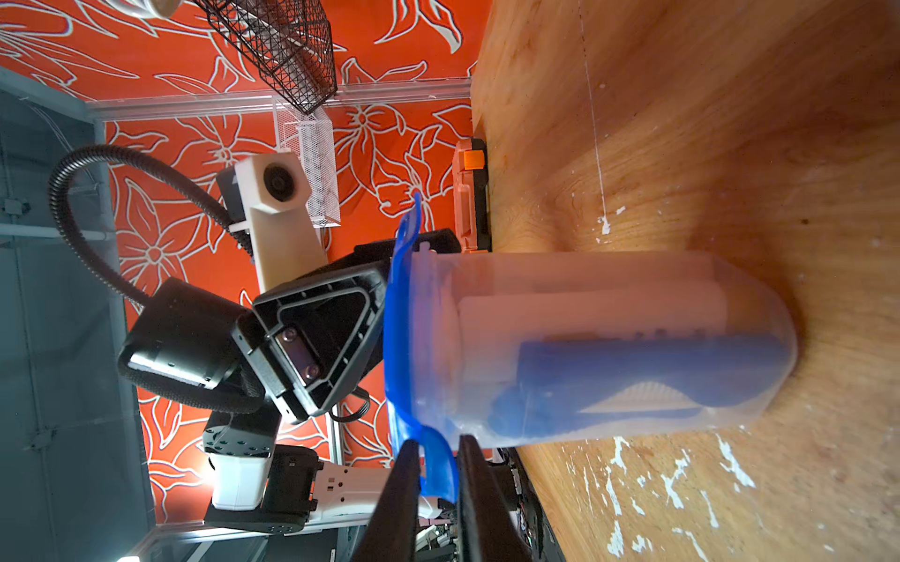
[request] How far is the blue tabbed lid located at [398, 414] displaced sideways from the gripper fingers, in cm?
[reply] Left by 1.4 centimeters.
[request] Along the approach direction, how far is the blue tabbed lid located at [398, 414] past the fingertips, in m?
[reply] 0.007 meters.
